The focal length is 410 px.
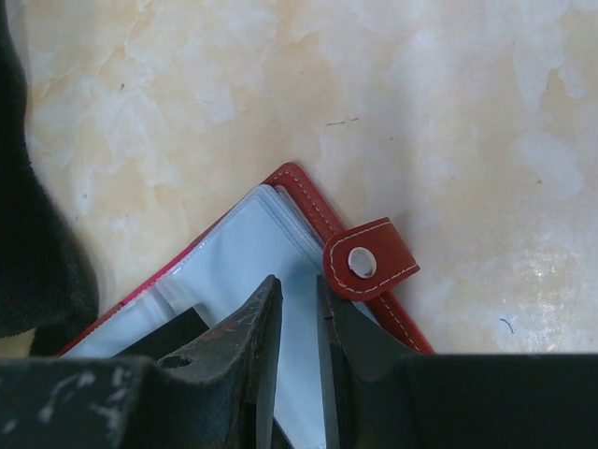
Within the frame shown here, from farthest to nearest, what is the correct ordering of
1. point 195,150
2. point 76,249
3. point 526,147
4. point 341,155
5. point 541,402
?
point 76,249
point 195,150
point 341,155
point 526,147
point 541,402

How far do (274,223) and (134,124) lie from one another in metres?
0.084

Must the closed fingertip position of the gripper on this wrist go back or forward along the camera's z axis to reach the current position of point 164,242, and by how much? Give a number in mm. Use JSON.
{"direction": "forward", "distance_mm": 33}

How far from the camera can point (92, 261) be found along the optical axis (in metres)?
0.196

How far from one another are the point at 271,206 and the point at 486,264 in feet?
0.266

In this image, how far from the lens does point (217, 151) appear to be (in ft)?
0.564

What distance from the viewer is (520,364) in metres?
0.033

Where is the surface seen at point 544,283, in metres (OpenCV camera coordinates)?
(0.084, 0.020, 0.135)

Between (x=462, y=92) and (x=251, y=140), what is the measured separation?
0.269ft

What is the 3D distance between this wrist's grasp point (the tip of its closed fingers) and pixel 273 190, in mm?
37

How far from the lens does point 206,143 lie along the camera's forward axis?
0.569 feet

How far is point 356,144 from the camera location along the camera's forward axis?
153mm

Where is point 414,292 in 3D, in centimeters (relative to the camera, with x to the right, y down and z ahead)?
(4.3, 2.5, 14.9)

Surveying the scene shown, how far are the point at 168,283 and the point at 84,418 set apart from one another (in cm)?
14.9

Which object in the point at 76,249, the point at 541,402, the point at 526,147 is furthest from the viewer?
the point at 76,249

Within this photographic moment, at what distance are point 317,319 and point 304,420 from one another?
0.042 m

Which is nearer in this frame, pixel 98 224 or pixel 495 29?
pixel 495 29

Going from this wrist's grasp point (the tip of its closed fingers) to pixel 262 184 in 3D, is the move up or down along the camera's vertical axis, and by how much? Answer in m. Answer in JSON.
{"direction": "up", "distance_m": 0.037}

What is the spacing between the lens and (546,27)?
13.1 cm

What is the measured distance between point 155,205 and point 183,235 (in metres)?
0.020

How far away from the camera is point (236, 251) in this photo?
0.162m

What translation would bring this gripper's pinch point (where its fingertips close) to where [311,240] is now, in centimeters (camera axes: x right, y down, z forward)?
(0.4, -1.5, 0.3)

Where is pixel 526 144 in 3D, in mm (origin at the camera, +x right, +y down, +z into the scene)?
(78, -27, 135)

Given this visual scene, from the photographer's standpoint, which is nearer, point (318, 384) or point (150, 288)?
point (318, 384)

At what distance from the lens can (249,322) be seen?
9.8cm

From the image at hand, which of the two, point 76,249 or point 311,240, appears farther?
point 76,249

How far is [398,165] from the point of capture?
0.149 m
